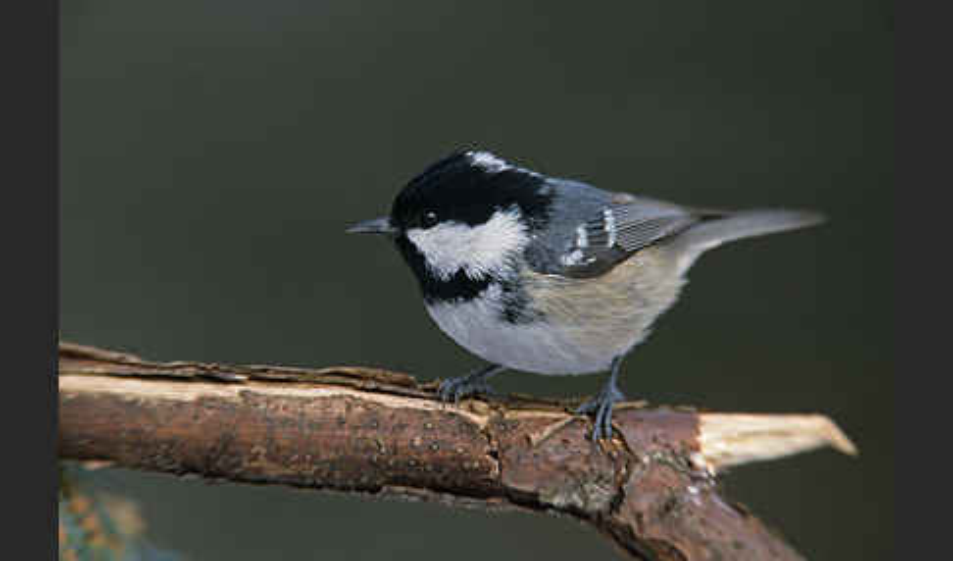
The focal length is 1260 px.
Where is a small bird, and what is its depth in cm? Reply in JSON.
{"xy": [551, 265], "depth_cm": 27.7}
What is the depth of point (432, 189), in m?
0.262
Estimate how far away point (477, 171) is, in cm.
26.4
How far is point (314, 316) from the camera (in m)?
0.338
